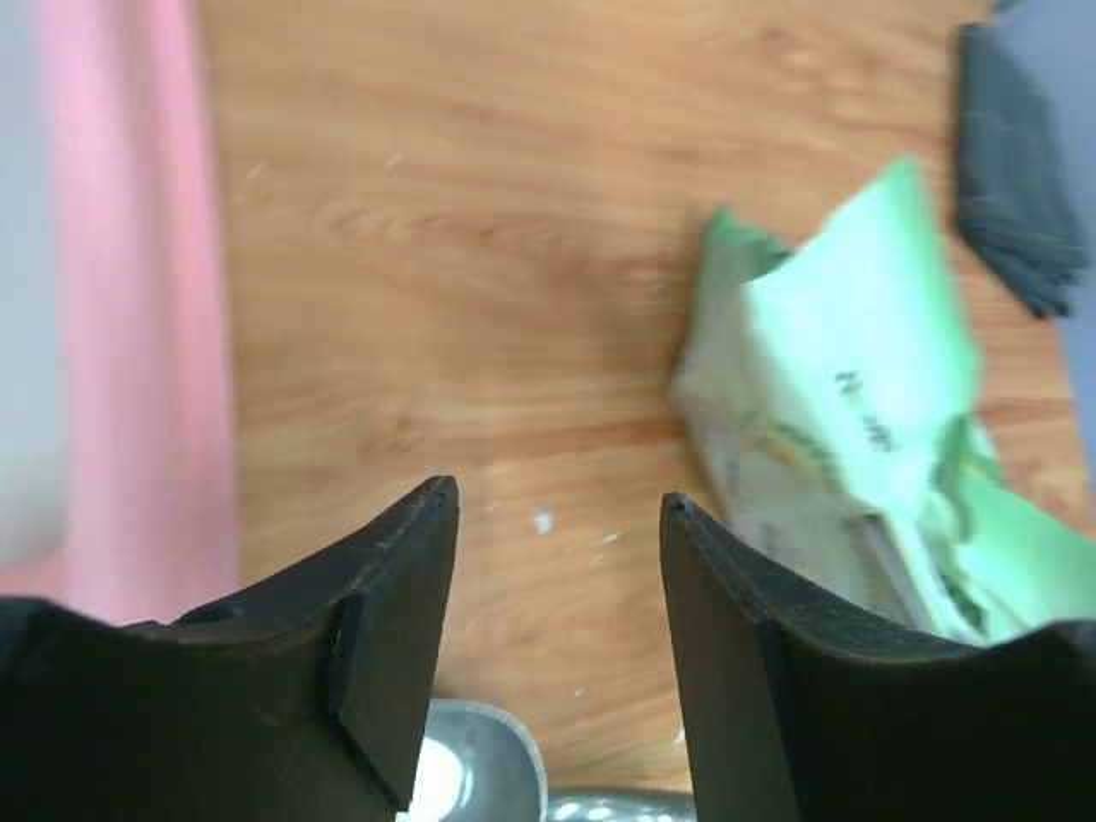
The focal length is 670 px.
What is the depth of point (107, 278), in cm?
25.2
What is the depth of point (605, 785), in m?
0.330
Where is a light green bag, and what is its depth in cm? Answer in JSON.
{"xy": [827, 386], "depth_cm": 22.5}
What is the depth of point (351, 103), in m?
0.318
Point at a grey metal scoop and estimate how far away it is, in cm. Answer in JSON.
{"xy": [482, 766], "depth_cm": 28.6}
